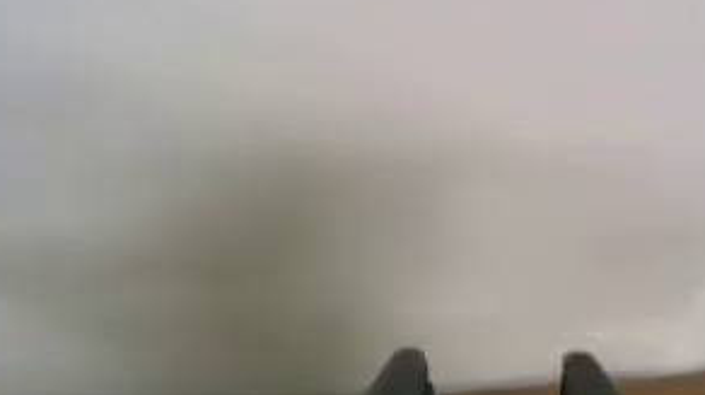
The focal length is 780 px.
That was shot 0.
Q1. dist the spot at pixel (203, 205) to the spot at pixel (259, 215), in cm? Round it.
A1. 2

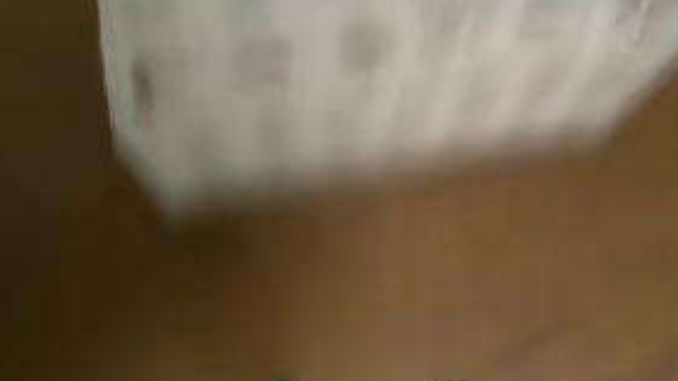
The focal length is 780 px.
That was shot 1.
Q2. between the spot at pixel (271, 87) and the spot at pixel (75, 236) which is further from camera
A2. spot at pixel (75, 236)

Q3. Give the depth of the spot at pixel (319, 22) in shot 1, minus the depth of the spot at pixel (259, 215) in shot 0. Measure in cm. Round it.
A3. -4

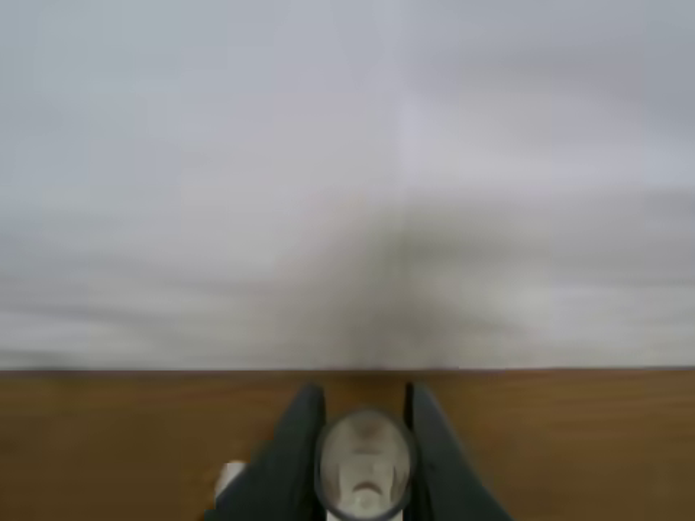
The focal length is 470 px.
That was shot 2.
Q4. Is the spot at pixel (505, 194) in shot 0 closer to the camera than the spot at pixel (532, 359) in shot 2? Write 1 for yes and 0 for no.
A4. 1

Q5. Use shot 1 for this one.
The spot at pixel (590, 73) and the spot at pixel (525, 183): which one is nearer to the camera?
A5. spot at pixel (590, 73)

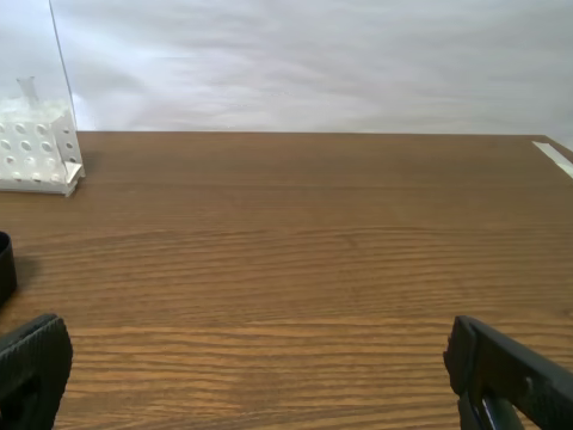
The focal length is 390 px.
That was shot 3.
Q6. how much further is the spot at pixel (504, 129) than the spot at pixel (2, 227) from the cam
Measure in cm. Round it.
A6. 32

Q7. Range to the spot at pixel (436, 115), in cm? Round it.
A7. 65

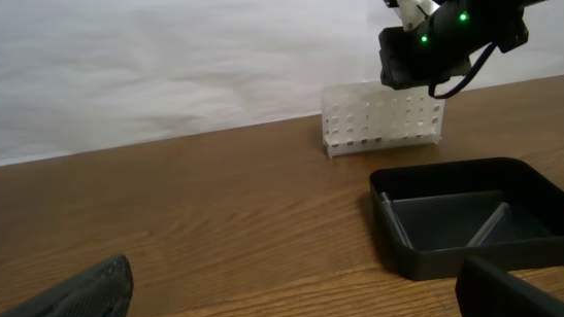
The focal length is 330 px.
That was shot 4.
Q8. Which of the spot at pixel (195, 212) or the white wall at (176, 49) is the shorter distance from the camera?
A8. spot at pixel (195, 212)

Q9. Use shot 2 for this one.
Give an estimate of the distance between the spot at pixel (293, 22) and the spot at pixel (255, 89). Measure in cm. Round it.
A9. 4

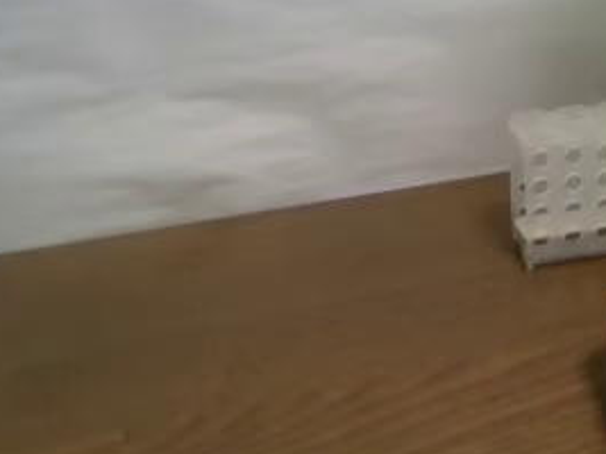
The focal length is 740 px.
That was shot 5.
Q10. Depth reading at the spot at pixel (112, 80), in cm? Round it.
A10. 60

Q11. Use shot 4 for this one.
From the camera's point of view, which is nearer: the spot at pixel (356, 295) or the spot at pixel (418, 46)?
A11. spot at pixel (356, 295)

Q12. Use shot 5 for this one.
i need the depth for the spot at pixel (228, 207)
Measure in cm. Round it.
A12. 65

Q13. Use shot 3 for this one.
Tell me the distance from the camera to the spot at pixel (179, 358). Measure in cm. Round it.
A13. 27

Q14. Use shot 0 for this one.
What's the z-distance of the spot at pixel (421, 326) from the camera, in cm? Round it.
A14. 32

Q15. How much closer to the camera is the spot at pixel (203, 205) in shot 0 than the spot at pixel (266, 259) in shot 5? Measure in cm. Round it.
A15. 30

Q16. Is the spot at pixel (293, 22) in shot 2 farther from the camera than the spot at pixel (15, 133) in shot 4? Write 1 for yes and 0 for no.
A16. 0

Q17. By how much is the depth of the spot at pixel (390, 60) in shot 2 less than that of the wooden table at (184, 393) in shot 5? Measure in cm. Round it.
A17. 20

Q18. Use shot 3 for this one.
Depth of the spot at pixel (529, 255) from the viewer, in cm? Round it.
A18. 42

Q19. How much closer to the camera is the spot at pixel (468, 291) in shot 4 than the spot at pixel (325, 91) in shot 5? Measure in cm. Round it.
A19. 52

